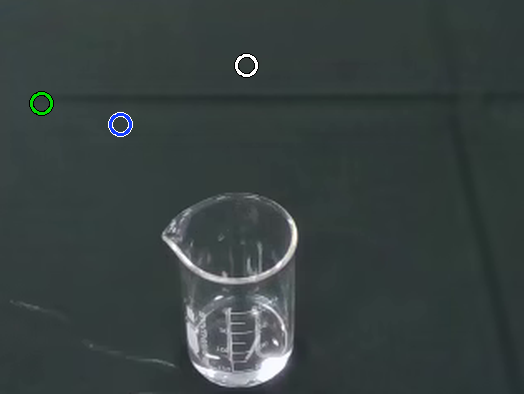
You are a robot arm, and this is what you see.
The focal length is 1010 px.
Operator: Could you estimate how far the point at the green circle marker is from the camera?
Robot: 80.4 centimeters
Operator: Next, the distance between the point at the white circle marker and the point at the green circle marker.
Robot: 16.6 centimeters
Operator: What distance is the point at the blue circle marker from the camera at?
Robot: 78.6 centimeters
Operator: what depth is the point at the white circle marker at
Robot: 83.9 centimeters
